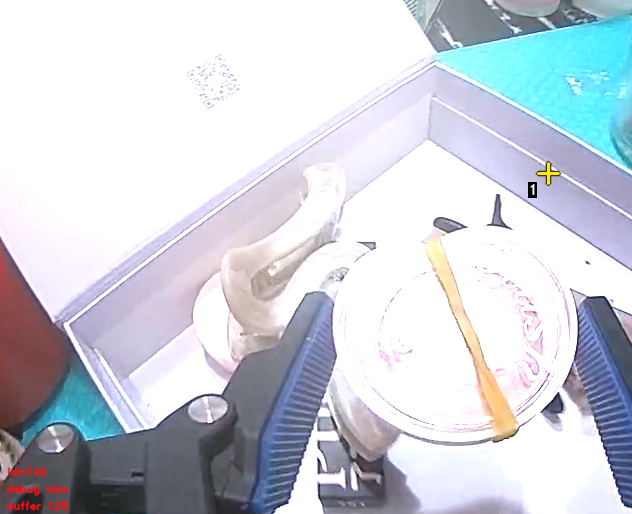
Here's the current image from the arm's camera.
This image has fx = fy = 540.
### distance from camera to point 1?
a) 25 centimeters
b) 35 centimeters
a) 25 centimeters

